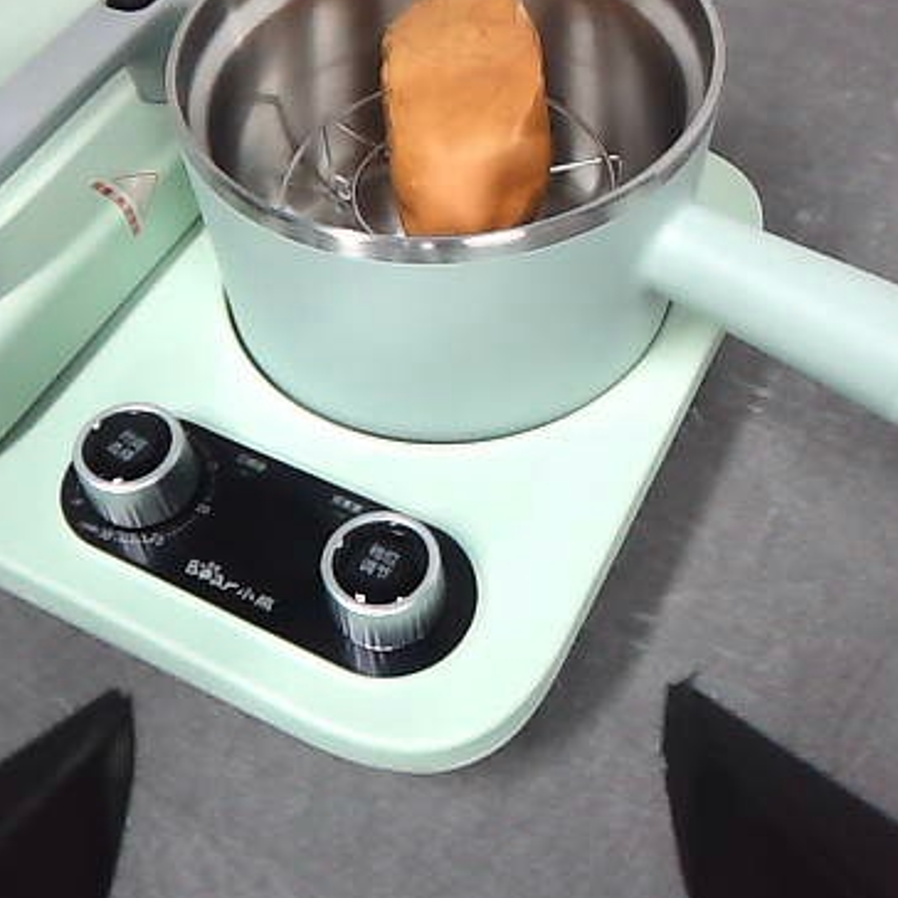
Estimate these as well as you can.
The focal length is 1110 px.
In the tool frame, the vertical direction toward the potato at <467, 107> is up.
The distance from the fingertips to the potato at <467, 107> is 8.8 in.
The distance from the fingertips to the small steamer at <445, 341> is 7.6 in.
